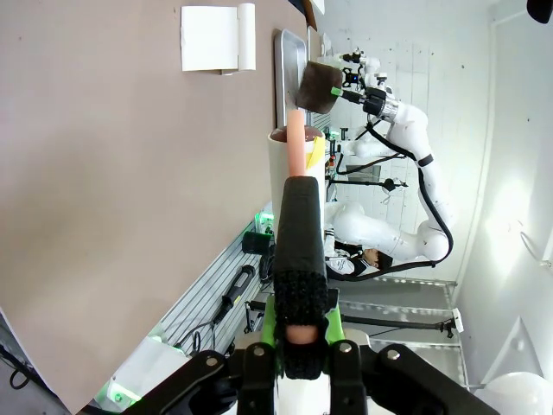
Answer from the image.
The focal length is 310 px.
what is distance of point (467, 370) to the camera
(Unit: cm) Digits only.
281.9
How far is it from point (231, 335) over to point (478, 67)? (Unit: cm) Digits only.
376.4
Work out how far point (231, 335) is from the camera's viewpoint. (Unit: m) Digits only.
0.994
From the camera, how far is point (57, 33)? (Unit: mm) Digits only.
203
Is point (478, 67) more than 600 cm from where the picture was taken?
no
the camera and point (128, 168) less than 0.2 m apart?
no
